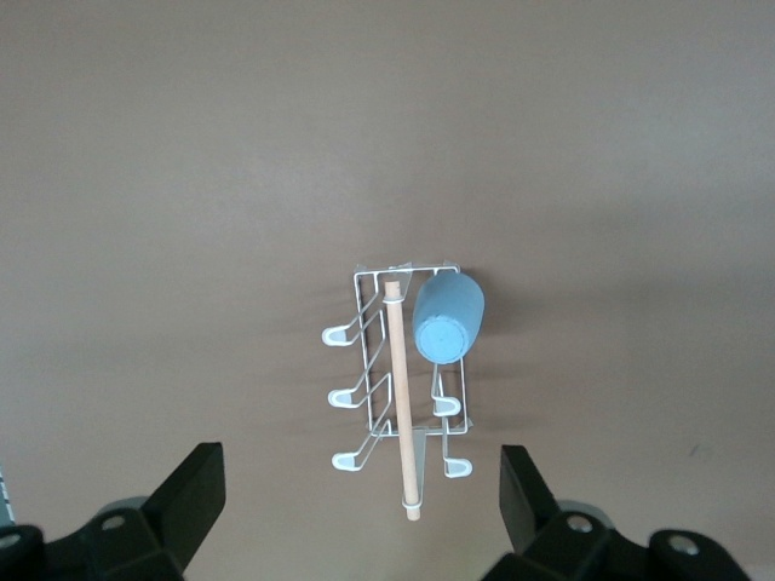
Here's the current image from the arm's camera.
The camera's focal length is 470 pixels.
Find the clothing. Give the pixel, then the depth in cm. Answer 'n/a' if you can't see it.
n/a
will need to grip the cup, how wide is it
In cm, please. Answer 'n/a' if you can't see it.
7.2 centimetres.
